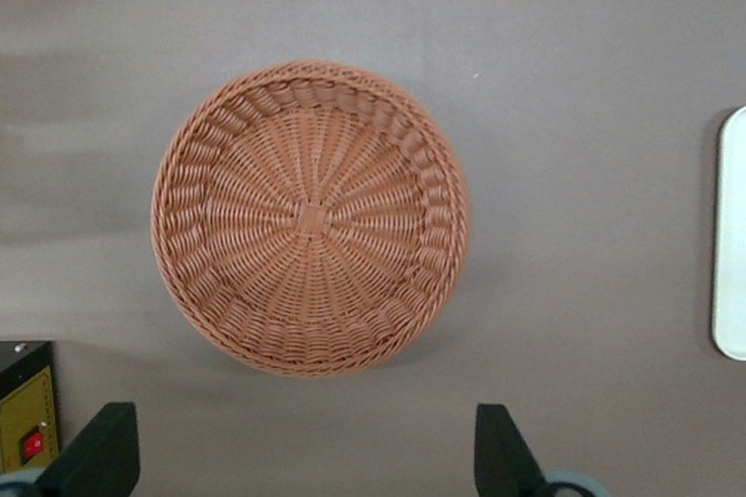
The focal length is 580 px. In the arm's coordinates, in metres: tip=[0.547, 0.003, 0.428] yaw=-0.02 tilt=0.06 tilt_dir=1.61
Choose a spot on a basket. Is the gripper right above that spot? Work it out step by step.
Basket: pixel (312, 199)
Spot straight below the gripper: (341, 238)
Error right in the image ≈ -0.029 m
Error up in the image ≈ 0.039 m
Image right, in the arm's axes = (cos(yaw), sin(yaw)) = (cos(-0.02), sin(-0.02)) = (1.000, -0.020)
Image up, in the arm's axes = (-sin(yaw), cos(yaw)) = (0.020, 1.000)
Move = error right · image right + error up · image up = -0.029 · (1.000, -0.020) + 0.039 · (0.020, 1.000) = (-0.028, 0.040) m
Goal = tip + move = (0.547, 0.003) + (-0.028, 0.040) = (0.519, 0.043) m
Distance to move = √((-0.028)² + 0.040²) = 0.049 m
Lined up (within 0.02 m)? 0.049 ≥ 0.02, so no
